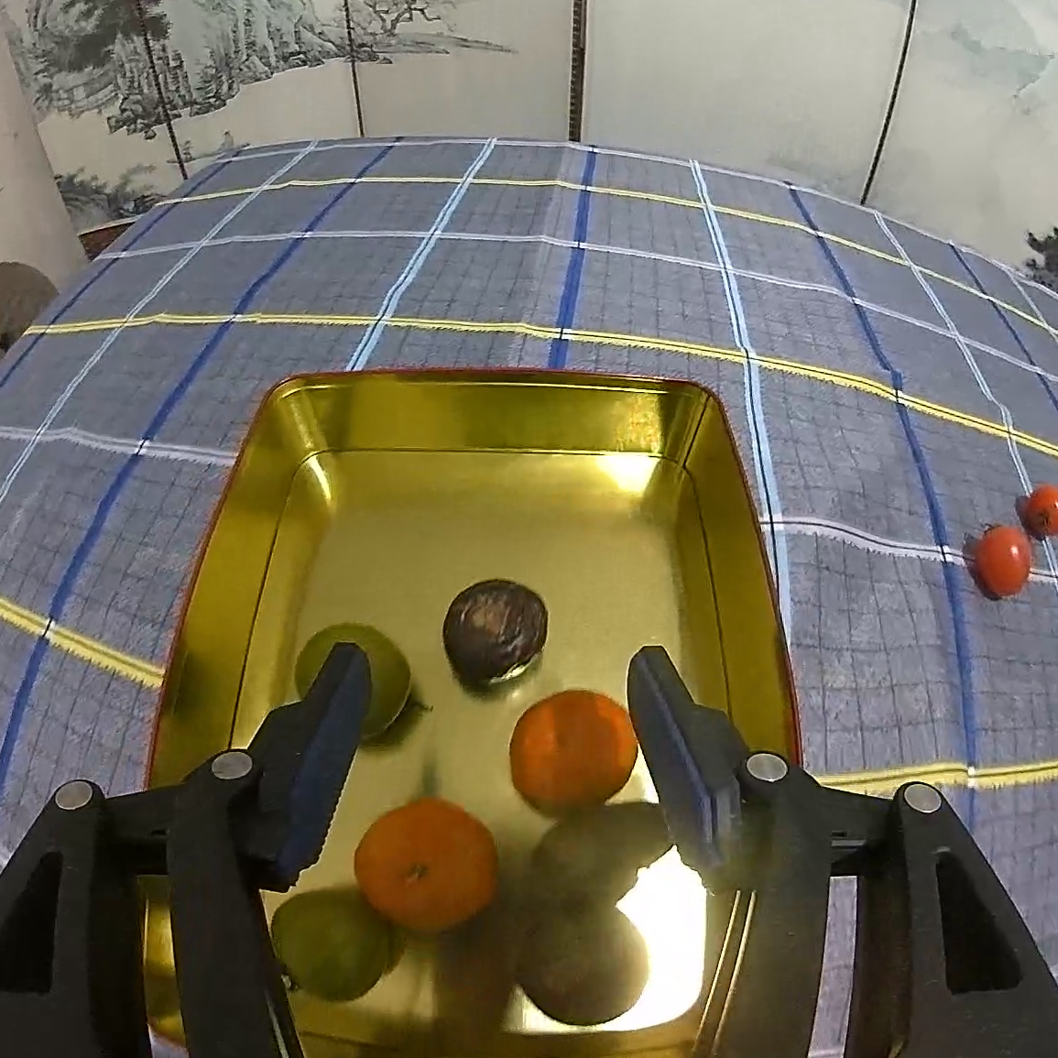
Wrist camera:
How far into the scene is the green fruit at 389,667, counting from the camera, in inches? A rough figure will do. 6
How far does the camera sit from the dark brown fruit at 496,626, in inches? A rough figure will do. 7
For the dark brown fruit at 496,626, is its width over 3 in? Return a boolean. False
